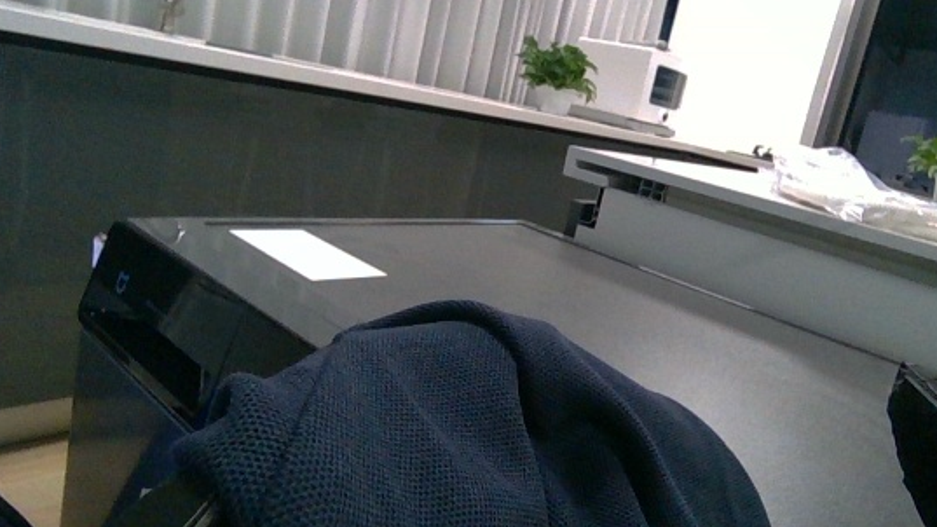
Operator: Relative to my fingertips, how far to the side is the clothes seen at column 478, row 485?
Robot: 0.015 m to the left
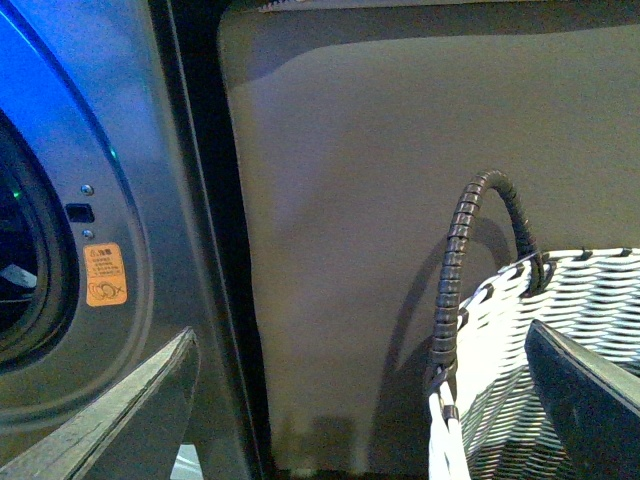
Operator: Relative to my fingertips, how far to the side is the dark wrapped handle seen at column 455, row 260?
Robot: 0.059 m to the right
